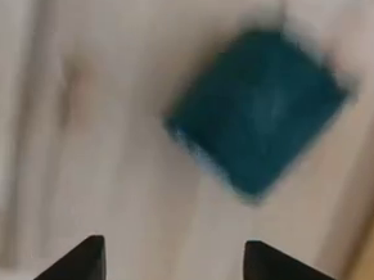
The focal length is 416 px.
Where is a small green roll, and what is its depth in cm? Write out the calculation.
Pixel: (258, 112)
Opposite edges: (208, 160), (306, 49)
Apparent size = √((306 - 208)² + (160 - 49)²) = 148 px
True size ≈ 6.1 cm
Depth = focal length × true size / apparent size = 416 × 6.1 / 148 = 17.1 cm
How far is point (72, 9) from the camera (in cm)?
15.4
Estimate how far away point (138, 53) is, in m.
0.167
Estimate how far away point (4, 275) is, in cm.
18.7
